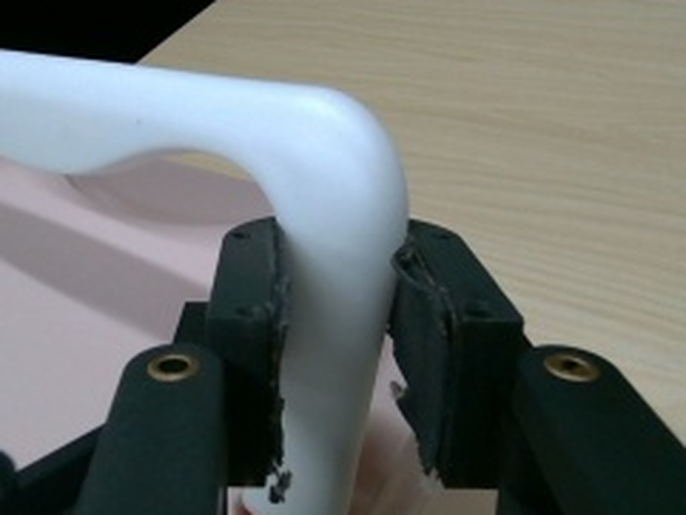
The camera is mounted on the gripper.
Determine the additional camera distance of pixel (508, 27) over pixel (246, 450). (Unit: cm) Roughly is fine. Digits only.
41

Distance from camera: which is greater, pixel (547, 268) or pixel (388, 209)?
pixel (547, 268)

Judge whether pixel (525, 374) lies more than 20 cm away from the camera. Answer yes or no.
no

